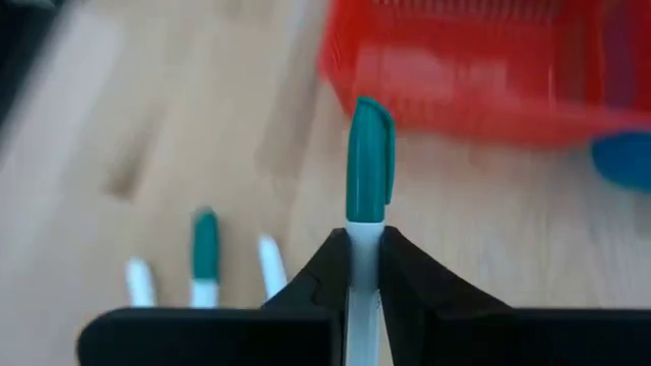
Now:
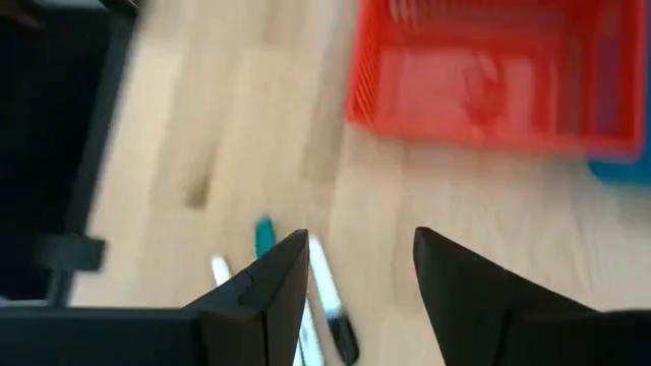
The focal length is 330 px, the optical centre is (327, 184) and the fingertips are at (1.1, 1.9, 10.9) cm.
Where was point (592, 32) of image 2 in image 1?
[593, 15]
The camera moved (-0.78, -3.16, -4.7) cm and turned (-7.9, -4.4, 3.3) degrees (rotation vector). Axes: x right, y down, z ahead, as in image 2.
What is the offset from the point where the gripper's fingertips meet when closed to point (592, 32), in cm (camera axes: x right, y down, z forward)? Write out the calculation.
Same point in image 1: (593, 15)
Lens distortion: small
Corrected for the turn = (593, 15) rotated by (7.9, 4.4, -3.3) degrees = (653, -82)
Parallax in y = -82 - 32 = -114 px
Pixels from centre = -82 - 184 = -266 px
Depth = (focal length * move down - pixels from centre * move ahead) / parallax = (330 * (-3.16) - (-266) * (-4.7)) / (-114) = (-1042.8 - 1250.2) / (-114) = -2293 / (-114) = 20.1 cm
Right of the camera ≈ 16.4 cm
Down from the camera ≈ -9.4 cm
Offset = (right, down, depth) - fingertips = (16.4, -9.4, 20.1) - (1.1, 1.9, 10.9) = (15.3, -11.3, 9.2) cm
Between the fingers? no
